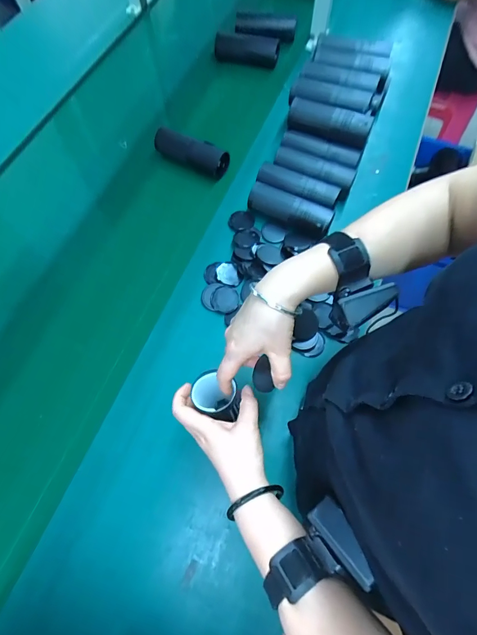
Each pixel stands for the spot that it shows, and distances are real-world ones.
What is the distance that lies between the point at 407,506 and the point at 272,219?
0.587m

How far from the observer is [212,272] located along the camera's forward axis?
63.5cm

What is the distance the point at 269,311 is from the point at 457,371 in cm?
18.5

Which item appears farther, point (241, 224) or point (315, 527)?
point (241, 224)

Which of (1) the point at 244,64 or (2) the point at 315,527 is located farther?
(1) the point at 244,64

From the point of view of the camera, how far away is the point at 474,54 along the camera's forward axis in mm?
1308

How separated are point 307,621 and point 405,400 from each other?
0.200 metres

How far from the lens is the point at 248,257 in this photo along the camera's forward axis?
61.7 cm

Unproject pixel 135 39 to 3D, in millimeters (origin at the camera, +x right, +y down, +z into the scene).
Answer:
(-306, -830, 1030)

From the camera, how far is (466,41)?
1.264m

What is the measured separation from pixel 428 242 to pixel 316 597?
1.092 ft

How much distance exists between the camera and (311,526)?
0.313 meters

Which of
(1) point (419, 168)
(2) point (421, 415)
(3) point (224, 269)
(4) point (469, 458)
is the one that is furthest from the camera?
(1) point (419, 168)

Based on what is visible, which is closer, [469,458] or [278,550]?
[469,458]

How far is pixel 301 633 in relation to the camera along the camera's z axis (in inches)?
10.41

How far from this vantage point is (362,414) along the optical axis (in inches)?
9.85

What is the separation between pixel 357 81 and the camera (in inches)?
28.10

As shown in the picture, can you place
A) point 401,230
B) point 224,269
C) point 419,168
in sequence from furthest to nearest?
point 419,168 → point 224,269 → point 401,230

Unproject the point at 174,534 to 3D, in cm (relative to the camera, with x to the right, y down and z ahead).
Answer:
(-8.9, 30.3, 48.3)

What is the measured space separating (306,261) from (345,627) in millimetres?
305

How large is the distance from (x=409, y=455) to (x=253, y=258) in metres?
0.472

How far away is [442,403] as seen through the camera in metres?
0.176

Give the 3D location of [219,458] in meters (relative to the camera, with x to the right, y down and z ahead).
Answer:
(-0.020, 0.147, 0.358)
